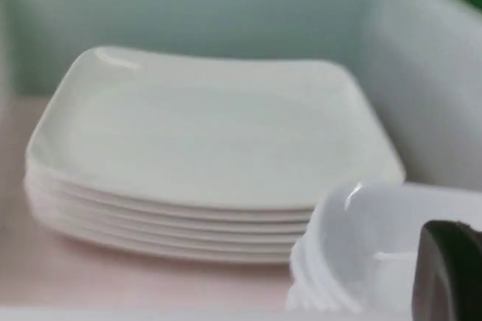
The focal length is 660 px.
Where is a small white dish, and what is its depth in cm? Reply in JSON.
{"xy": [183, 132], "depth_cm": 47.5}
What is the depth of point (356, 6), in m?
0.62
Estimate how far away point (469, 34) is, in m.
0.45
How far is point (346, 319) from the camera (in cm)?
16.5
